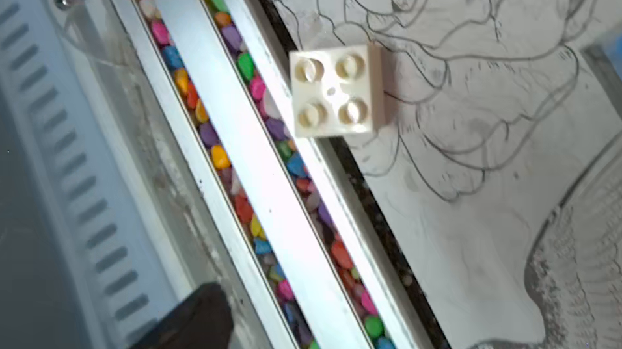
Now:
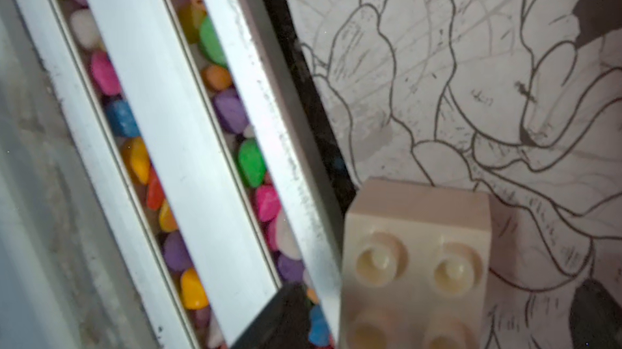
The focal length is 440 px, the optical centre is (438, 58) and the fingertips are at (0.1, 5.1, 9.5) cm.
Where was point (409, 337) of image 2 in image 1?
[329, 114]
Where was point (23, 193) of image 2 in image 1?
[117, 107]
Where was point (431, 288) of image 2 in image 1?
[337, 79]
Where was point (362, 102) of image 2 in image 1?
[302, 9]
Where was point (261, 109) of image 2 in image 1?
[247, 27]
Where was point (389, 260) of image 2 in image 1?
[313, 72]
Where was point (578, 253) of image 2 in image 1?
[439, 71]
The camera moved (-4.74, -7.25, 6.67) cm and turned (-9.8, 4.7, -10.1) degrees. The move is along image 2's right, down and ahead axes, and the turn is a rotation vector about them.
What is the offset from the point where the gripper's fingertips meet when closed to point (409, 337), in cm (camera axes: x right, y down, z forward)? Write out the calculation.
In image 1: (329, 114)
Lens distortion: small
With the camera's turn undone = (329, 114) rotated by (9.8, -4.7, 10.1) degrees = (289, 16)
Shift in y = 16 − 337 = -321 px
Pixels from centre = 16 − 58 = -42 px
Depth = (focal length × move down − pixels from centre × move ahead) ÷ shift = (440 × (-7.25) − (-42) × 6.67) ÷ (-321) = (-3190 − (-280.14)) ÷ (-321) = -2909.86 ÷ (-321) = 9.1 cm
Right of the camera ≈ -0.6 cm
Down from the camera ≈ 5.4 cm
Offset = (right, down, depth) − fingertips = (-0.6, 5.4, 9.1) − (0.1, 5.1, 9.5) = (-0.7, 0.3, -0.4) cm
Would the fingertips close on that exact spot? yes
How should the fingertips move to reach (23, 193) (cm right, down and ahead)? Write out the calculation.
In image 1: (117, 107)
Lens distortion: small
With the camera's turn undone = (117, 107) rotated by (9.8, -4.7, 10.1) degrees = (59, -32)
Shift in y = -32 − 193 = -225 px
Pixels from centre = -32 − 58 = -90 px
Depth = (focal length × move down − pixels from centre × move ahead) ÷ shift = (440 × (-7.25) − (-90) × 6.67) ÷ (-225) = (-3190 − (-600.3)) ÷ (-225) = -2589.7 ÷ (-225) = 11.5 cm
Right of the camera ≈ -10.9 cm
Down from the camera ≈ 3.3 cm
Offset = (right, down, depth) − fingertips = (-10.9, 3.3, 11.5) − (0.1, 5.1, 9.5) = (-11.0, -1.8, 2.0) cm
Would the fingertips close on that exact spot? no
